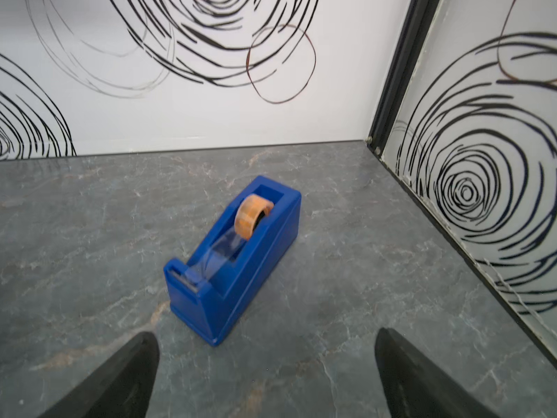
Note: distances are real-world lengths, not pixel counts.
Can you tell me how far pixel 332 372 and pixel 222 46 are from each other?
1.471ft

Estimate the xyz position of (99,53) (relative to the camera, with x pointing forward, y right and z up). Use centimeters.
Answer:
(36.3, -29.1, 23.6)

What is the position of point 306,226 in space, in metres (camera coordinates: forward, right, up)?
(0.311, 0.036, -0.022)

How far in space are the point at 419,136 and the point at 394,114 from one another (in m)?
0.078

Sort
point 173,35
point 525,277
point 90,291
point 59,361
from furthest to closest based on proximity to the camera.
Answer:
point 173,35, point 525,277, point 90,291, point 59,361

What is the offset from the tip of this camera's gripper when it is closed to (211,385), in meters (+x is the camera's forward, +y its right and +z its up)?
(0.089, -0.050, -0.081)

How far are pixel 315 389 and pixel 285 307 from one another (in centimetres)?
6.6

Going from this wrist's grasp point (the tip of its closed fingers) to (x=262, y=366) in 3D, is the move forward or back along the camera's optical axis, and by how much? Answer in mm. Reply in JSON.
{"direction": "forward", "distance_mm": 100}

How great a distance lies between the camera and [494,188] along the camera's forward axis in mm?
313

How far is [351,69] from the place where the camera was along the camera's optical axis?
44.3cm

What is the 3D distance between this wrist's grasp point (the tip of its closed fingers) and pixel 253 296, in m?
0.142

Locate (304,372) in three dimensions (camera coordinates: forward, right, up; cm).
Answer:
(19.5, 2.1, -12.6)

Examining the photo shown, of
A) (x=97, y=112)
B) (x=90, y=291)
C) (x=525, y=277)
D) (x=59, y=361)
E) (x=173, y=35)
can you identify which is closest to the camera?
(x=59, y=361)

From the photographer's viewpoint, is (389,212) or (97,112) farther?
(97,112)

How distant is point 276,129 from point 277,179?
148 mm

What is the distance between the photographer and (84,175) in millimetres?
370

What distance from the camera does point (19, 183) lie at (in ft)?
1.139

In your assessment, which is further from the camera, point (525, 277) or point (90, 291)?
point (525, 277)

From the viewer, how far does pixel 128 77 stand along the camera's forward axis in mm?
389

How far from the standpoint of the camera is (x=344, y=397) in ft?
0.609

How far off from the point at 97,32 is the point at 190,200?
0.945 ft

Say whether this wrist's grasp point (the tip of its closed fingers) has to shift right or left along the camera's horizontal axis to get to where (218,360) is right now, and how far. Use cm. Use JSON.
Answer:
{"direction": "left", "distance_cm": 4.7}

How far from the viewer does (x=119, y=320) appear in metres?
0.214

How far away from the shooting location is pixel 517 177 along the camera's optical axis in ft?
0.940

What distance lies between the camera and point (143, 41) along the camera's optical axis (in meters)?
0.364

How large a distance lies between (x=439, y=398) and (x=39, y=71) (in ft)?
1.934

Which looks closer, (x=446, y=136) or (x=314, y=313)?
(x=314, y=313)
